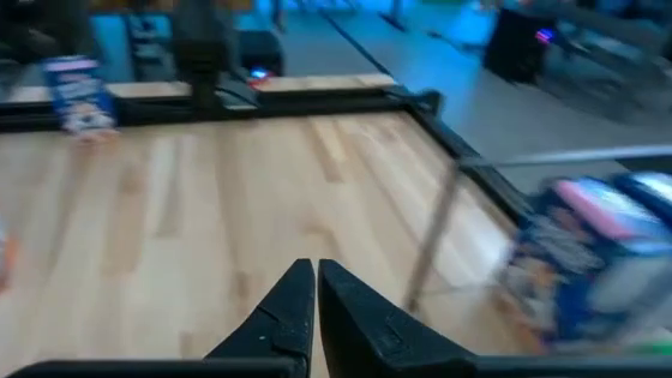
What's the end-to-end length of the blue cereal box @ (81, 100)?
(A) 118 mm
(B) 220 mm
A
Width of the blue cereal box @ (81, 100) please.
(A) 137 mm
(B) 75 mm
B
